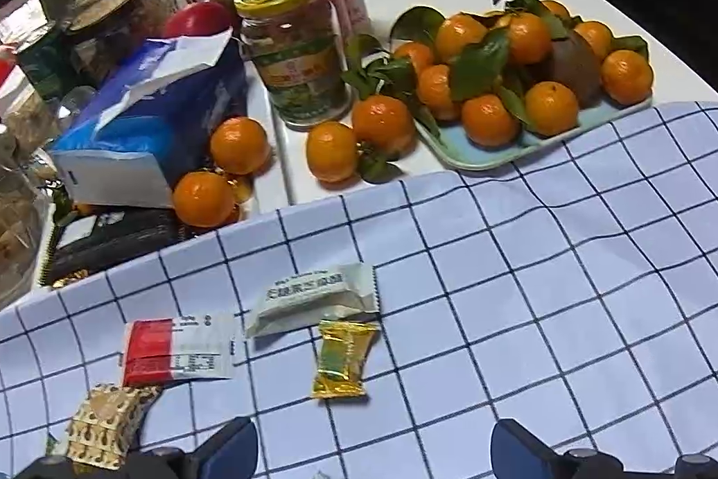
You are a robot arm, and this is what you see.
- If columns are counted from the image's left edge, is the small gold candy @ (343,360)'s column number minus the blue tissue pack's negative or positive?
- positive
- Which vertical line of a 3x3 composition grid lies farther from the blue tissue pack: left or right?
- right
- If the photo is trimmed a little at a time from the bottom, which of the blue tissue pack or the yellow-lidded jar gets cut off first?
- the blue tissue pack
